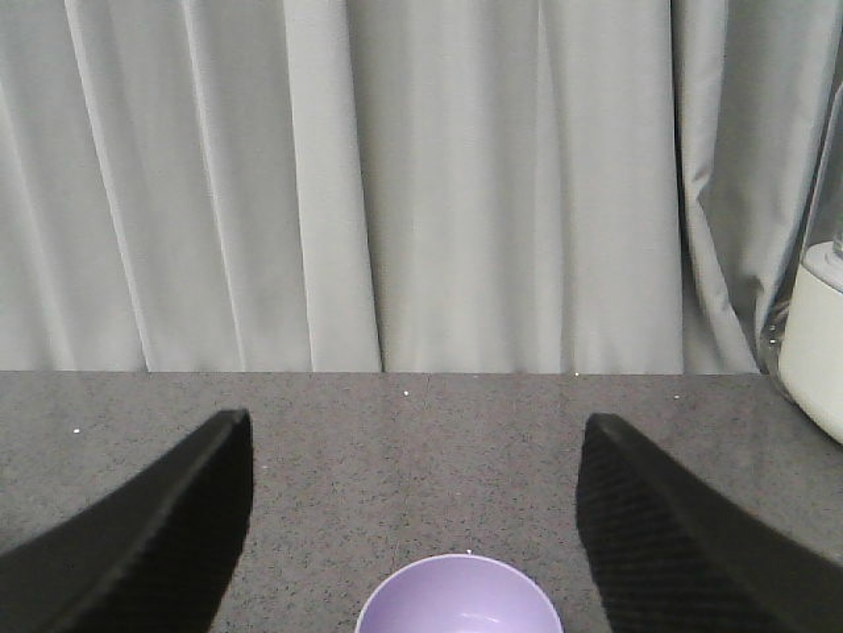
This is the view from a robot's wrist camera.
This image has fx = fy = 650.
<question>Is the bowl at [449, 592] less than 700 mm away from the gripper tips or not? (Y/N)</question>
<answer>Y</answer>
